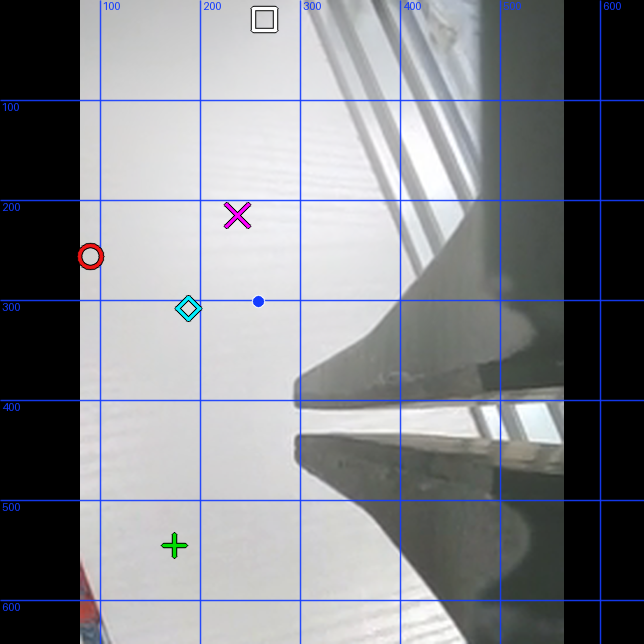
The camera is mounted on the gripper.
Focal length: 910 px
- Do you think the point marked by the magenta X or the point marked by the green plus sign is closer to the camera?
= point marked by the green plus sign
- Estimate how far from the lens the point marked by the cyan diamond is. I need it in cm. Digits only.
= 28.8
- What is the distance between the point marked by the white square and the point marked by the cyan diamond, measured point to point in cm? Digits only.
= 15.7
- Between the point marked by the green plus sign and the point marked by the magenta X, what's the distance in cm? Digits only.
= 12.6
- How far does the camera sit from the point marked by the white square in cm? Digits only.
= 38.8
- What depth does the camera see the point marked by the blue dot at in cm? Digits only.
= 30.7
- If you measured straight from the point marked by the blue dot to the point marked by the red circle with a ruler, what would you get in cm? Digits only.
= 6.0
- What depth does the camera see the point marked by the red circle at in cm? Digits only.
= 27.5
